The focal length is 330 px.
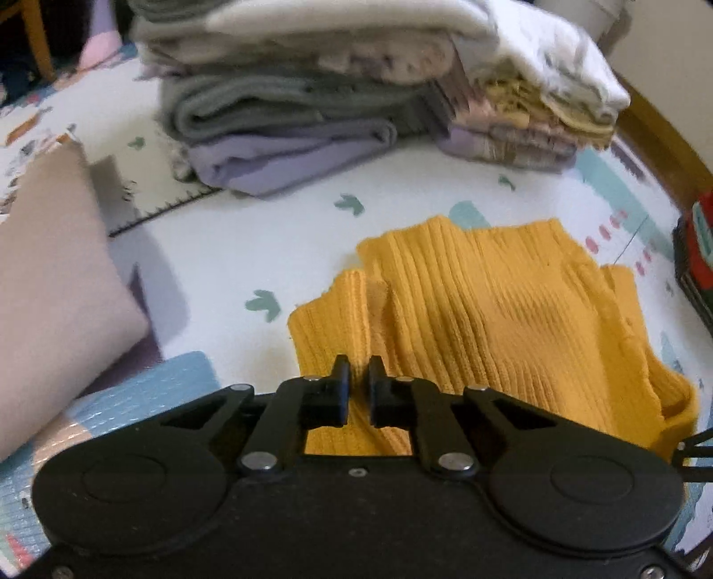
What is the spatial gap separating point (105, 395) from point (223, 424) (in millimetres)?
178

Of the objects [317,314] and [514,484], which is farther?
[317,314]

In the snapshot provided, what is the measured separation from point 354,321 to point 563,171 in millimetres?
427

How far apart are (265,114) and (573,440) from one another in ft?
0.860

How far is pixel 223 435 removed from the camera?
0.224ft

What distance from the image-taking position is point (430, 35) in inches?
8.05

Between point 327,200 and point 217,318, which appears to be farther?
point 327,200

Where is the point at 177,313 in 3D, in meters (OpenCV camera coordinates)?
(-0.129, 0.020, 0.210)

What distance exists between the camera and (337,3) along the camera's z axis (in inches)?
5.89

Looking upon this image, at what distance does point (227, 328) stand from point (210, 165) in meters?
0.124

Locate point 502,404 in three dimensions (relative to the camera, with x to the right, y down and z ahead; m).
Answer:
(0.041, 0.034, 0.083)

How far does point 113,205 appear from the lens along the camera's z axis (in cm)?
24.1

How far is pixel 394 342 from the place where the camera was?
209 millimetres

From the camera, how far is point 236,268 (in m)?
0.235

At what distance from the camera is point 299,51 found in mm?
192

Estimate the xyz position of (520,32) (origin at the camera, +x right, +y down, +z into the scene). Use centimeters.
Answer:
(15.7, -24.6, 22.0)

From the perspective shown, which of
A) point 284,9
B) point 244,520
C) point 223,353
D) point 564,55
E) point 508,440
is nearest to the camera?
point 244,520

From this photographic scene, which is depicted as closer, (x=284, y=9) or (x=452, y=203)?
(x=284, y=9)

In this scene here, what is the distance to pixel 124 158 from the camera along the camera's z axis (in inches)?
10.68

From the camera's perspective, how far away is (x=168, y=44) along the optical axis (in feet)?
0.471

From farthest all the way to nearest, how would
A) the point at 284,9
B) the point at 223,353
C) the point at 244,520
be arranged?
the point at 223,353, the point at 284,9, the point at 244,520

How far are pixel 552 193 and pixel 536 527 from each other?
1.384 feet

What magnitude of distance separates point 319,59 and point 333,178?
0.378 feet
